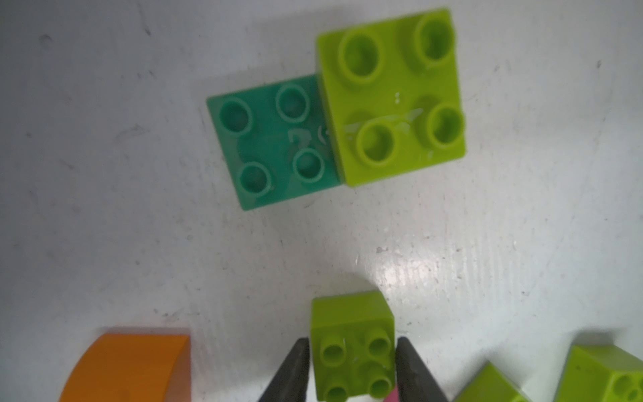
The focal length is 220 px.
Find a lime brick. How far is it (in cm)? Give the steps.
Location: (351, 320)
Edge pixels: (311, 351), (394, 343)
Size in the image = √((394 - 311)² + (351 - 343)²) = 83 px
Actual size ≈ 3.1 cm
Depth = focal length × actual size / size in the image = 220 × 3.1 / 83 = 8.2 cm
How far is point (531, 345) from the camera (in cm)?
12.0
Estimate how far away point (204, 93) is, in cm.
8.0
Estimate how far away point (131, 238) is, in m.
0.085
